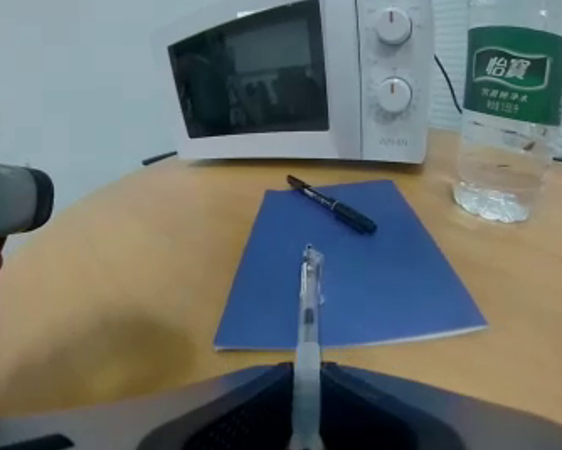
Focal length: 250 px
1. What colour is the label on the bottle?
The label on the bottle is green with white writing.
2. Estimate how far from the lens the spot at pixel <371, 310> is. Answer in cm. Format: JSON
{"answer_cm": 13.2}
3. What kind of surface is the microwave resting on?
The microwave is resting on a light brown tabletop.
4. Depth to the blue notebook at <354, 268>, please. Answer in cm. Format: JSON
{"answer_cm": 16.5}
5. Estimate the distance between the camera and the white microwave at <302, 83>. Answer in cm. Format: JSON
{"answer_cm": 30.6}
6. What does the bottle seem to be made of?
The bottle seems to be made of clear plastic.
